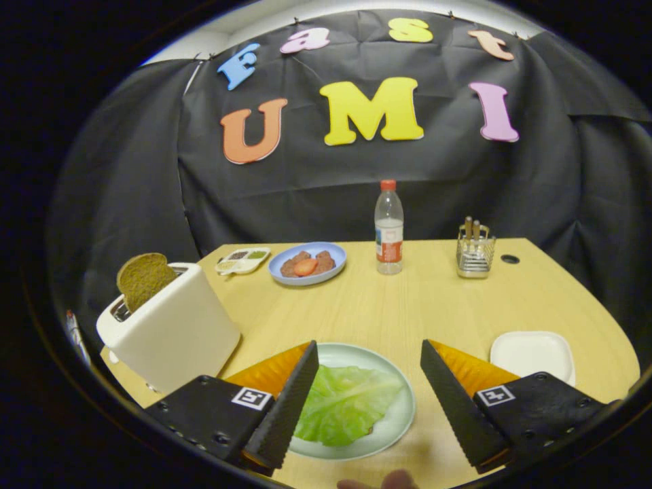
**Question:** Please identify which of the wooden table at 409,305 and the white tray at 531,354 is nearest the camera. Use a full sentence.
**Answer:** Between the wooden table at 409,305 and the white tray at 531,354, the one that comes first in depth is the white tray.

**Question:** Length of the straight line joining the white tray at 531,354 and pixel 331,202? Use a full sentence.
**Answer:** The actual distance between the white tray at 531,354 and pixel 331,202 is close to 779 mm.

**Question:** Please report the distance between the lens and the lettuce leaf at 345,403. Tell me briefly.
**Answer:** The depth of the lettuce leaf at 345,403 is 179 mm.

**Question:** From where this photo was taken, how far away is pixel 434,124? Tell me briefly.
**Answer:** The range from the camera to pixel 434,124 is 600 mm.

